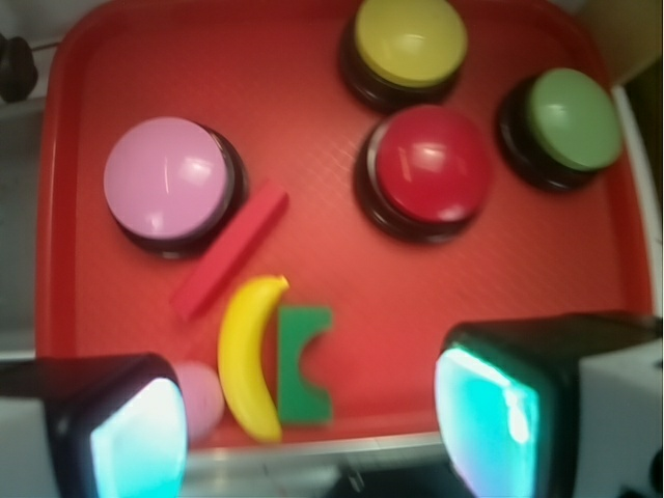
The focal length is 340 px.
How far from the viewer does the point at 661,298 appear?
24.2cm

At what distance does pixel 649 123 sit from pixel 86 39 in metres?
0.450

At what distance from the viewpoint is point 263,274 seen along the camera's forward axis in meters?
0.216

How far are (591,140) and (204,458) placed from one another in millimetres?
315

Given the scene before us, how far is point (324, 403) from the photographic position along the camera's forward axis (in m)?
0.186

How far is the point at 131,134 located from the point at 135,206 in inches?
1.66

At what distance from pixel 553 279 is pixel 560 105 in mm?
116

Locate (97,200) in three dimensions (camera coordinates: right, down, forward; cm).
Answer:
(-14.3, -3.5, 21.8)

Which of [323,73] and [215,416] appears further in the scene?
[323,73]

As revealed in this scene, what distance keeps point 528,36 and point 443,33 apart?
0.327 ft

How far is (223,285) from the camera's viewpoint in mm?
205

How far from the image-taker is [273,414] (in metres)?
0.188

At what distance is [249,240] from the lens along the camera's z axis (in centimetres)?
19.4

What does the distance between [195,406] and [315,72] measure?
0.226 m

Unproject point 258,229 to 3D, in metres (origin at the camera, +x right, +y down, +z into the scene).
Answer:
(-0.032, -0.014, 0.196)

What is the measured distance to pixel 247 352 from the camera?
0.188 m

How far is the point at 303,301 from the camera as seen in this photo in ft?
0.705

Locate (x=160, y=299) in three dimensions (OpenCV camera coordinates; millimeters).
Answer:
(-97, 28, 212)

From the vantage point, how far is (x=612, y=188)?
23.5 cm

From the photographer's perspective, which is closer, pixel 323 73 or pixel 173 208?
pixel 173 208
